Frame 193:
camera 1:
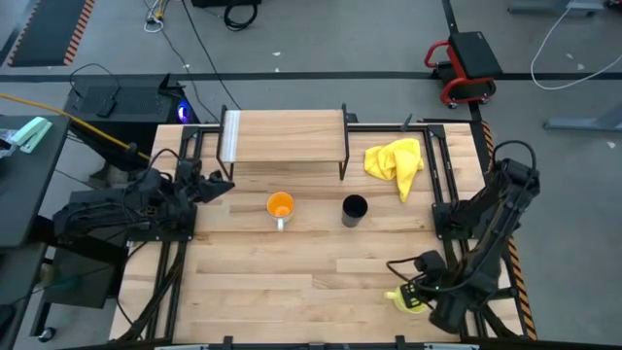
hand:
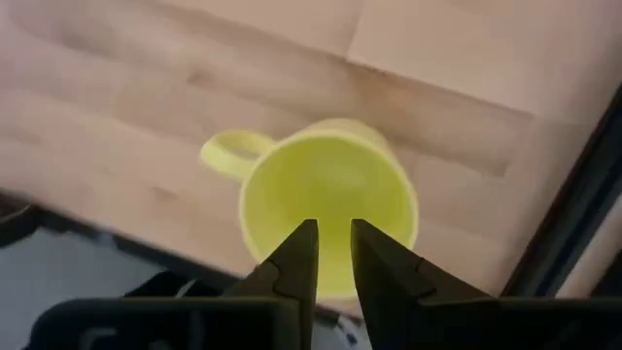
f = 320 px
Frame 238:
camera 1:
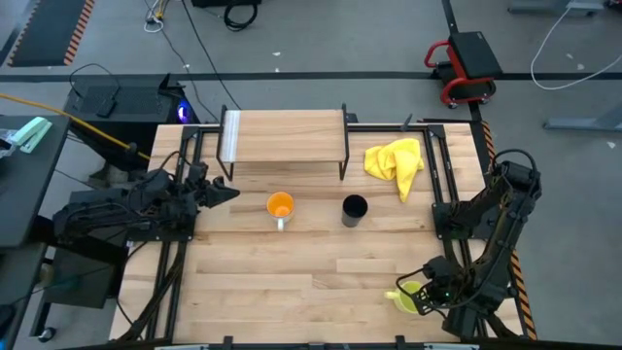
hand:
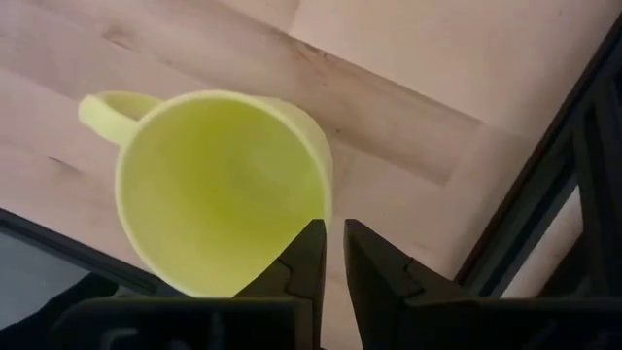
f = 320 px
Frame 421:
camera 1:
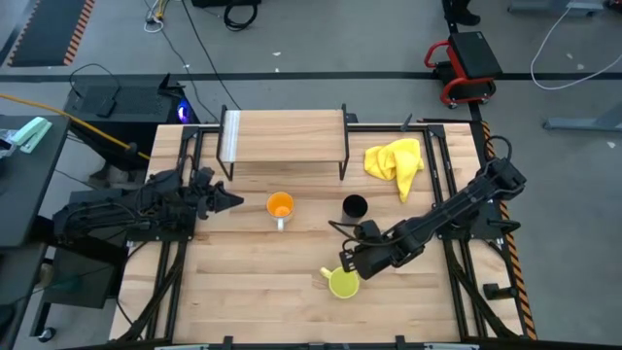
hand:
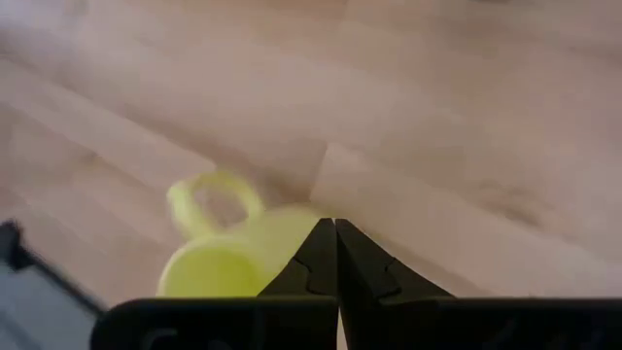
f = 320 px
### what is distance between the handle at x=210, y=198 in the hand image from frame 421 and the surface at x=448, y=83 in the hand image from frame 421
around 18.7 cm

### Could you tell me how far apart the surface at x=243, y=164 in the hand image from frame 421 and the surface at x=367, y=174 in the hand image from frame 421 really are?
around 9.2 cm

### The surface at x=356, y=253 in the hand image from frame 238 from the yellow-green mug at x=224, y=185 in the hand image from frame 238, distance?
around 11.9 cm

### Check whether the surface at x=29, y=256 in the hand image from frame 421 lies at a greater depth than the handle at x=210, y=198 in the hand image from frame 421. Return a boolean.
true

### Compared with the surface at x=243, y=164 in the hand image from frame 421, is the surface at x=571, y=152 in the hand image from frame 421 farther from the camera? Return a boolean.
false

